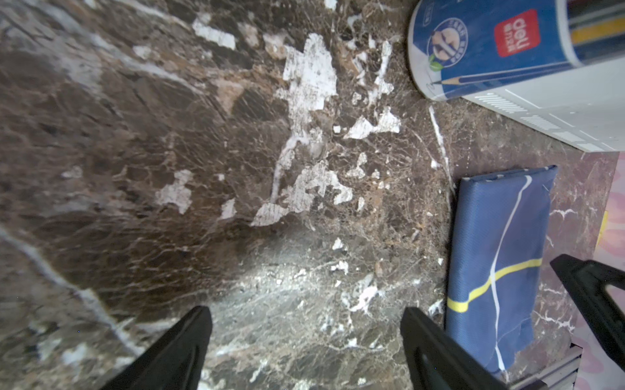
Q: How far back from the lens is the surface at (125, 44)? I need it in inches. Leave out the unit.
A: 3.4
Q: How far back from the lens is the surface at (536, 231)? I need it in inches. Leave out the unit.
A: 10.0
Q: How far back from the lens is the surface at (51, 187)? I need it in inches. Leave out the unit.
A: 3.3
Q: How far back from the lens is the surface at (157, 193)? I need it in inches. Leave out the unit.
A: 3.9
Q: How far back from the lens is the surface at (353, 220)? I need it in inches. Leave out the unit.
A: 5.8
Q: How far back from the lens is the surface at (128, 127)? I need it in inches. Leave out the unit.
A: 3.6
